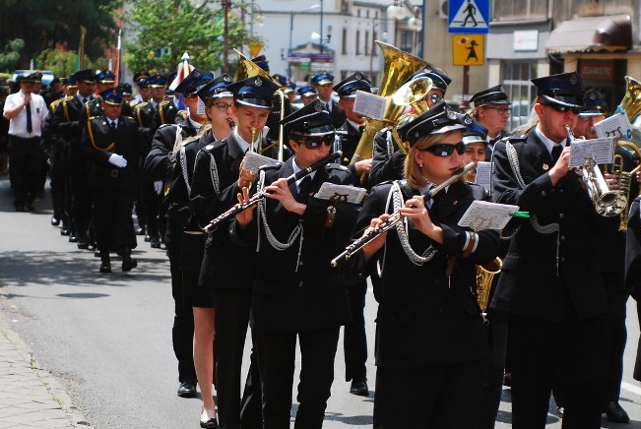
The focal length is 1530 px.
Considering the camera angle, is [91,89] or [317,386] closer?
[317,386]

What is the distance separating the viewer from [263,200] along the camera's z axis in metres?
7.12

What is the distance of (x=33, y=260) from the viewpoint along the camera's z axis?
56.4ft

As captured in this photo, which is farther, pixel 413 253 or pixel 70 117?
pixel 70 117

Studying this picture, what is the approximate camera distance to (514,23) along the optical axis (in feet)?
117

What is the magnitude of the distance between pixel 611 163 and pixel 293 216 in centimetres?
149

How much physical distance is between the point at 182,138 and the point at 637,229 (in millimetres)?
4637

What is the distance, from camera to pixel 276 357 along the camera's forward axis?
282 inches

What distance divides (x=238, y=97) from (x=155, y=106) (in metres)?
10.7

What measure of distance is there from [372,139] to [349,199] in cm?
262

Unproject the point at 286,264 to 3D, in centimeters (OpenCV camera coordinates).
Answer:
(-16, 23, 709)

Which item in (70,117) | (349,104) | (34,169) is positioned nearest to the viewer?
(349,104)

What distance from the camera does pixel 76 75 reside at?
18995 mm

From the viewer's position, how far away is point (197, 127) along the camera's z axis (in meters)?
10.8

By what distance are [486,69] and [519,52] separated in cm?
1361

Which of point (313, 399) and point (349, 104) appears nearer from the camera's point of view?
point (313, 399)

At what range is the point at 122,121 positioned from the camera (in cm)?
1648

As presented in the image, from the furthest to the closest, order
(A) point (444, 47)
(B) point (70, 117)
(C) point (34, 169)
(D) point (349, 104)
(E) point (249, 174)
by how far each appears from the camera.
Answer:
(A) point (444, 47) → (C) point (34, 169) → (B) point (70, 117) → (D) point (349, 104) → (E) point (249, 174)

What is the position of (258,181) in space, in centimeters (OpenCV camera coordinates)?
(-29, -15, 716)

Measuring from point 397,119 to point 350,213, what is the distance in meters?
2.02

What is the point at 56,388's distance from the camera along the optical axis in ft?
30.3

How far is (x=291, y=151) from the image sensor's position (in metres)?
7.83

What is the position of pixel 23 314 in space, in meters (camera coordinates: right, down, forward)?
(-2.57, 0.86, 13.19)
